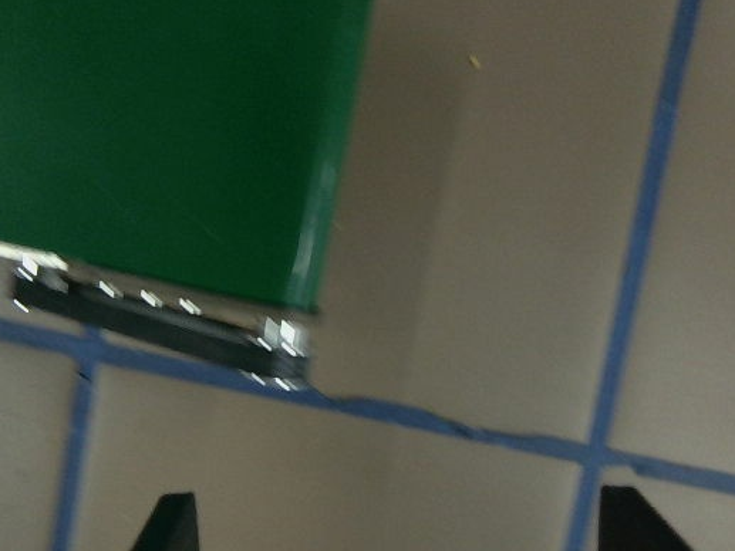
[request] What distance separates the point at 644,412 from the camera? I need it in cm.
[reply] 32.7
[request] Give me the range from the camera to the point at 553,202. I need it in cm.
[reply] 32.7
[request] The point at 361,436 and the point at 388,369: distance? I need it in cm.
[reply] 3.6
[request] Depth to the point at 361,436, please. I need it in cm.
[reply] 33.1
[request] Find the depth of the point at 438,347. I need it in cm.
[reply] 33.2
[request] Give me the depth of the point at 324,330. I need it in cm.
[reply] 33.5
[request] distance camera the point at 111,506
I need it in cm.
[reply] 34.3
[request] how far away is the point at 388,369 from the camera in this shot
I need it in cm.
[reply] 33.3
